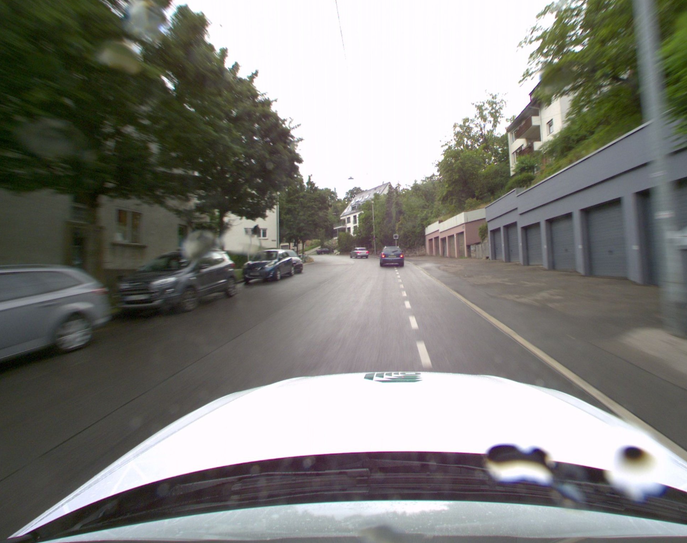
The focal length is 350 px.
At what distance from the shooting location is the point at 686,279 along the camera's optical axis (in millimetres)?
4432

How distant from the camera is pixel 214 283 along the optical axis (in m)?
11.2

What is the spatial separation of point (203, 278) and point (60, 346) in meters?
4.49

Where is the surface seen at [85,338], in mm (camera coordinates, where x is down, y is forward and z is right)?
(1098, 6803, -4403)

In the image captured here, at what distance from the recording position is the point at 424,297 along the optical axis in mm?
9438

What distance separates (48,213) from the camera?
522 inches

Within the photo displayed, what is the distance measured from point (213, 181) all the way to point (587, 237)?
50.7ft

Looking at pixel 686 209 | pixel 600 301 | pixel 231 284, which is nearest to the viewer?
pixel 600 301

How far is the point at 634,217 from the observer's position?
916 cm

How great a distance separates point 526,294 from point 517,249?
12.2 metres

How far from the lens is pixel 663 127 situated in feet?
14.3

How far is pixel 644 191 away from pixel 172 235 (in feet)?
69.3

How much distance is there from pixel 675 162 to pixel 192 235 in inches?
886

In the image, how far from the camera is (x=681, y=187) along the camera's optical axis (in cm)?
774

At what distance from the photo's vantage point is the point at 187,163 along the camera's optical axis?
14081 millimetres

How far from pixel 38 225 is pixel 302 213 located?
32643 mm

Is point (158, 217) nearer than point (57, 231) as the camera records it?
No

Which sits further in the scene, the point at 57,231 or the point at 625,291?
the point at 57,231

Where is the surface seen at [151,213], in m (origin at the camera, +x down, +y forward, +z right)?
(-2.95, 18.43, -9.35)

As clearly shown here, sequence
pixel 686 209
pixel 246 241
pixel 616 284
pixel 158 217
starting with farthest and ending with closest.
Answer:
pixel 246 241 > pixel 158 217 > pixel 616 284 > pixel 686 209

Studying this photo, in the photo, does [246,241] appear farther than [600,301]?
Yes

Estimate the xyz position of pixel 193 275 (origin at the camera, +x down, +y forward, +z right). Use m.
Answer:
(0.04, 10.32, -4.07)

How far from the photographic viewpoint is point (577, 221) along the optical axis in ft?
40.0
